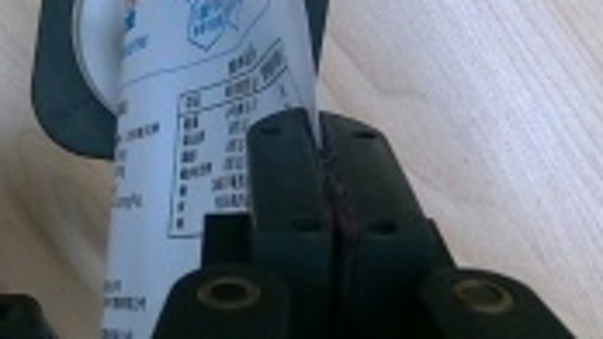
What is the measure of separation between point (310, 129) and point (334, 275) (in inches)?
1.29

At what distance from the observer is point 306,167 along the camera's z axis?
0.311 feet

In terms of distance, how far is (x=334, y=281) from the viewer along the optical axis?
0.277ft

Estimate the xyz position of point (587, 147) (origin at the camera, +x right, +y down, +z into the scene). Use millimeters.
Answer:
(112, -9, 304)

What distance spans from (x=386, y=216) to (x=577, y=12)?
241 mm

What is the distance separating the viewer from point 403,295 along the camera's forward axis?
0.273 feet

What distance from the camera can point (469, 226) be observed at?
0.983 feet

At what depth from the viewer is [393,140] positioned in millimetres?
290

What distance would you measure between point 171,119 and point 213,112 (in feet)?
0.052

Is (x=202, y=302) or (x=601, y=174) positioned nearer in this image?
(x=202, y=302)

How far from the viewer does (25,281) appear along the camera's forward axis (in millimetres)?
273

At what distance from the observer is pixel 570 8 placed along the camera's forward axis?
11.67 inches

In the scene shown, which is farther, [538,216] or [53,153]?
[538,216]

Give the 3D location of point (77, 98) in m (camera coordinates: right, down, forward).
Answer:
(-0.058, -0.018, 0.190)

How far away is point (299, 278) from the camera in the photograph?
83 mm

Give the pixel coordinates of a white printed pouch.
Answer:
(209, 29)

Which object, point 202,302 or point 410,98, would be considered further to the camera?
point 410,98

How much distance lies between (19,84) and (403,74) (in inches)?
5.60
